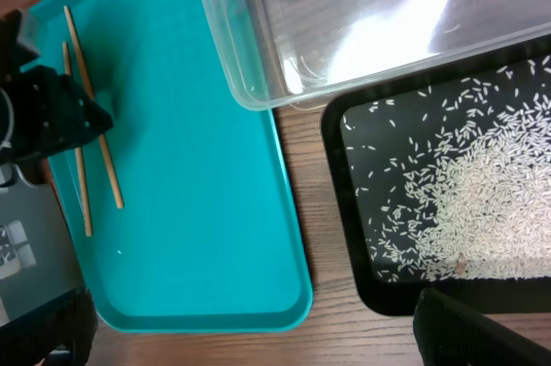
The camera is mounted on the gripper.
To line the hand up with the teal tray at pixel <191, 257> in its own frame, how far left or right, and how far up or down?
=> Left by 7.4 cm / down by 16.6 cm.
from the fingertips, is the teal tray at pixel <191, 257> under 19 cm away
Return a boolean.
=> False
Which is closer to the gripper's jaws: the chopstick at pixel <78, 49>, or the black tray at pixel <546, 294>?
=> The black tray.
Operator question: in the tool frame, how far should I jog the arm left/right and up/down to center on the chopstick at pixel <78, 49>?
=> Left by 20.4 cm / up by 5.3 cm.
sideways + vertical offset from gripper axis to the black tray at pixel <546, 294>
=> Right by 22.5 cm / down by 11.3 cm.
